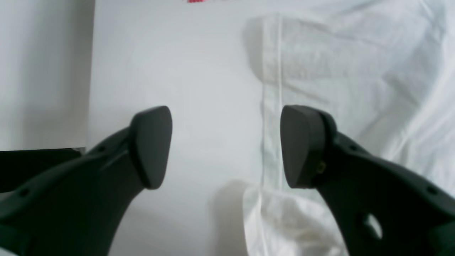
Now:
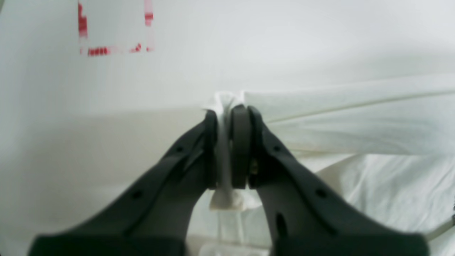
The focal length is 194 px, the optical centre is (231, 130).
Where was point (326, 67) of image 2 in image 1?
[400, 30]
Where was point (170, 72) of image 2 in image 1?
[250, 27]
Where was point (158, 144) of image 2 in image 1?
[233, 87]
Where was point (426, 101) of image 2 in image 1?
out of view
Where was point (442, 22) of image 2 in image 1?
out of view
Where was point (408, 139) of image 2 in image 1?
out of view
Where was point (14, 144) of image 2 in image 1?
[125, 76]
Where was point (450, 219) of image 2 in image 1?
out of view
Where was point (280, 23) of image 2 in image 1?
out of view
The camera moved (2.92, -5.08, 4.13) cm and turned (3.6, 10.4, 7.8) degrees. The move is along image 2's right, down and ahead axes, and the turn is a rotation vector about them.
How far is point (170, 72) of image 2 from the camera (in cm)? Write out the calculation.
Same point in image 1: (250, 27)
Lens distortion: small
Without the rotation = (250, 27) rotated by (-3.6, -10.4, -7.8) degrees = (202, 42)
Parallax in x = 202 − 170 = 32 px
Pixels from centre = 202 − 231 = -29 px
Depth = (focal length × move right − pixels from centre × move ahead) ÷ parallax = (194 × 2.92 − (-29) × 4.13) ÷ 32 = (566.48 − (-119.77)) ÷ 32 = 686.25 ÷ 32 = 21.4 cm
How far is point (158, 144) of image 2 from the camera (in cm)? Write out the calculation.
Same point in image 1: (233, 87)
Lens distortion: small
Without the rotation = (233, 87) rotated by (-3.6, -10.4, -7.8) degrees = (193, 102)
Parallax in y = 102 − 144 = -42 px
Pixels from centre = 102 − 130 = -28 px
Depth = (focal length × move down − pixels from centre × move ahead) ÷ parallax = (194 × (-5.08) − (-28) × 4.13) ÷ (-42) = (-985.52 − (-115.64)) ÷ (-42) = -869.88 ÷ (-42) = 20.7 cm
